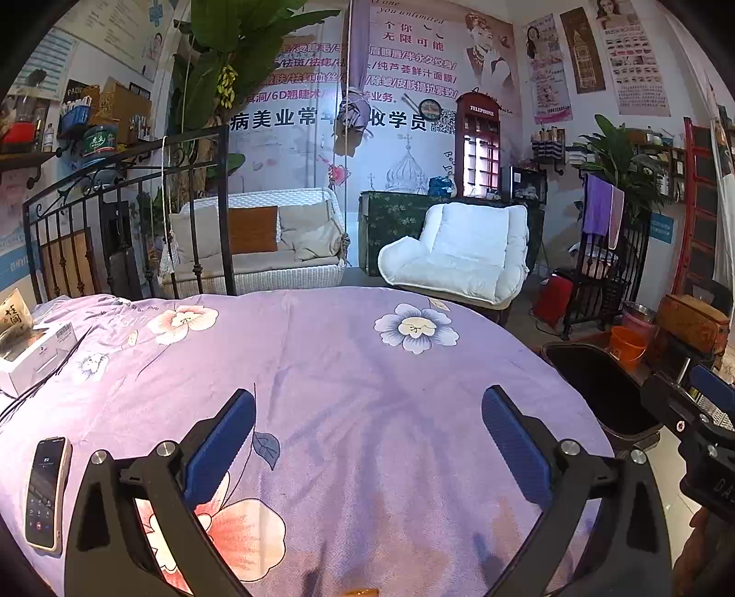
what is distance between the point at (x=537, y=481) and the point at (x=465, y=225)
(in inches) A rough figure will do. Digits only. 80
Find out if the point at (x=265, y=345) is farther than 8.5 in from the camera yes
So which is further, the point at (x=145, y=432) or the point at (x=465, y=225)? point at (x=465, y=225)
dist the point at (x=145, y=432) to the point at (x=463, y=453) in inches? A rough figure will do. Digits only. 13
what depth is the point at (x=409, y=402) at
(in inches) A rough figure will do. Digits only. 12
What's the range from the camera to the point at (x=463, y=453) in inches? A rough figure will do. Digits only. 9
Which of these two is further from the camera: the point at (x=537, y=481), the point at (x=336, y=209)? point at (x=336, y=209)
